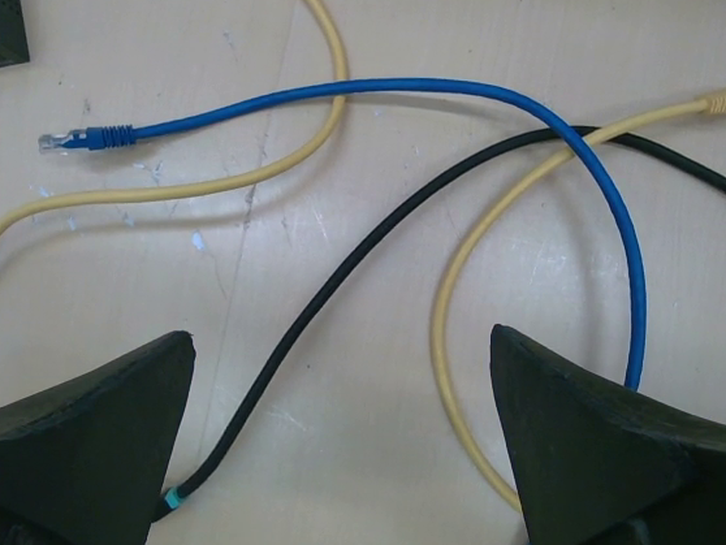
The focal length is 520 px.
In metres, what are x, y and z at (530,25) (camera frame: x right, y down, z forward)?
(0.085, -0.126, 0.262)

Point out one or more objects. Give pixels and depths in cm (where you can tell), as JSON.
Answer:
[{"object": "black cable", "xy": [368, 238]}, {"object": "blue plug", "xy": [70, 142], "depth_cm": 24.8}, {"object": "blue cable", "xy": [459, 90]}]

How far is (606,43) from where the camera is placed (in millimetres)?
260

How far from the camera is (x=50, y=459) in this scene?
0.264 ft

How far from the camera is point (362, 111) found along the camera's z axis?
0.870ft

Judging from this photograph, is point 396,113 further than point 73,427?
Yes

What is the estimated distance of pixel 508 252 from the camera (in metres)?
0.259

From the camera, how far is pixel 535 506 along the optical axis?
0.368 feet

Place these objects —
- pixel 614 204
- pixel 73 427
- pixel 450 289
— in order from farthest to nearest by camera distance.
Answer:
pixel 450 289 → pixel 614 204 → pixel 73 427

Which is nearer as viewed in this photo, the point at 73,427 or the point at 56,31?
the point at 73,427

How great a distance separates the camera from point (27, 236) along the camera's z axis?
271 mm

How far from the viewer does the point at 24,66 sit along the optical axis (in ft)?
0.903

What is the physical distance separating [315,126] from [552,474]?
8.28 inches

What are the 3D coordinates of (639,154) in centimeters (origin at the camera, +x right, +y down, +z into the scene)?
(13.9, -5.9, 25.7)

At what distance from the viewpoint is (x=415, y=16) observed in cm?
26.5

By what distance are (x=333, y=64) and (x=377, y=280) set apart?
0.114 m

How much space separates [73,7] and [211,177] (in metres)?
0.122

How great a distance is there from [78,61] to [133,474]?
0.820 feet
